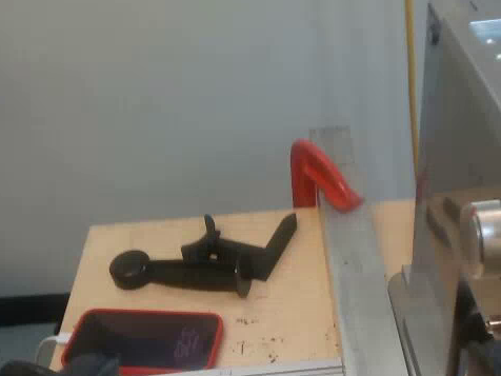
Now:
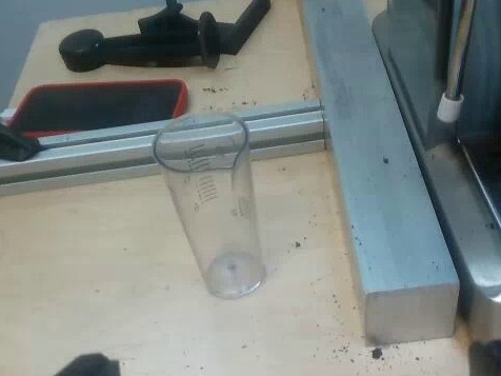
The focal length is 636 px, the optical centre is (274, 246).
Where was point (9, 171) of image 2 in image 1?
out of view
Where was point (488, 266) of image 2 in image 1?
out of view
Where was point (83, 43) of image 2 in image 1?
[131, 266]
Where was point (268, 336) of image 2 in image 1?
out of view
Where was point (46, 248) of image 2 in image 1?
out of view
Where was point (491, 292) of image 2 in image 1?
out of view
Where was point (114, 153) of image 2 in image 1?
out of view
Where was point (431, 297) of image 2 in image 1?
out of view
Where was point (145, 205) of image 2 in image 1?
out of view
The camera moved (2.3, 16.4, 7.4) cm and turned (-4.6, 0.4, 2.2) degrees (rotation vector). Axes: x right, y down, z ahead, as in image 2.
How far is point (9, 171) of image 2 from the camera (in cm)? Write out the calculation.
In image 1: out of view, so can't triangulate
Depth by eye ~ 49.0 cm
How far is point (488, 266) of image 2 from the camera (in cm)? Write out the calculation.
In image 1: out of view, so can't triangulate
Depth by eye ~ 33.6 cm
